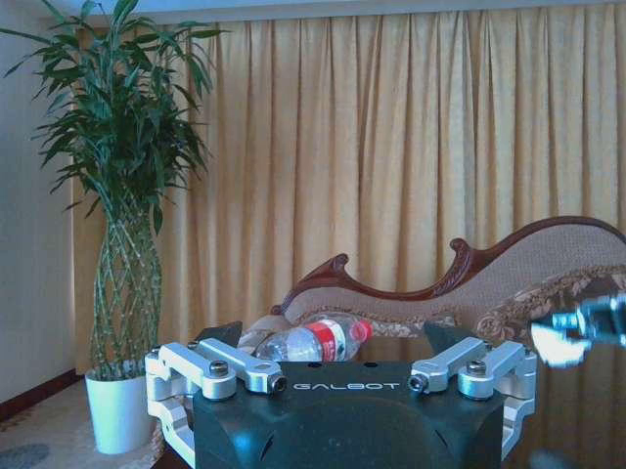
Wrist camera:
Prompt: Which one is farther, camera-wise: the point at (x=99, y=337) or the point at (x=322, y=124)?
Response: The point at (x=322, y=124)

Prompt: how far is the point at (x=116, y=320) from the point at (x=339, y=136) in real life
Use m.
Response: 1.61 metres

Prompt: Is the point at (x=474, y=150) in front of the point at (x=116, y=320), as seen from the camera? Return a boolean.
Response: False

